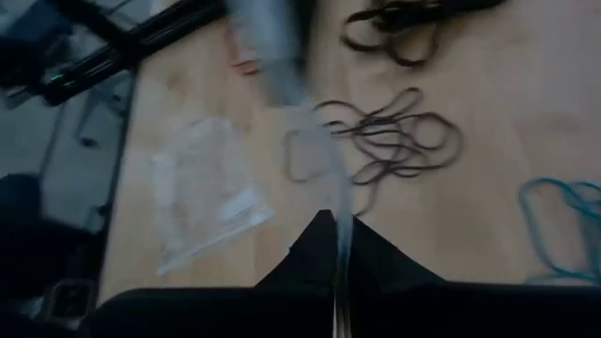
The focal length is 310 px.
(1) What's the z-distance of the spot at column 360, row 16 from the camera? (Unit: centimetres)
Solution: 35.1 cm
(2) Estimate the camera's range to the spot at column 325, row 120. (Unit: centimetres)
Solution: 34.2 cm
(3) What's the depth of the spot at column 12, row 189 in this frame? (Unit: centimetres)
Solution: 107.6 cm
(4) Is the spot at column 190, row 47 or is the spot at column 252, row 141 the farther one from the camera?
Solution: The spot at column 190, row 47
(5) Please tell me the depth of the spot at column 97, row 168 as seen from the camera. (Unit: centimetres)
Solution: 172.1 cm
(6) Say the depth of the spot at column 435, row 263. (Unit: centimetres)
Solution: 24.4 cm
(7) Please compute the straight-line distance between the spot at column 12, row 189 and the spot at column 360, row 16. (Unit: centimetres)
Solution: 134.3 cm
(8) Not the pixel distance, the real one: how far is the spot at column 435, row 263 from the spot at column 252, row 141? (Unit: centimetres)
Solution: 24.2 cm
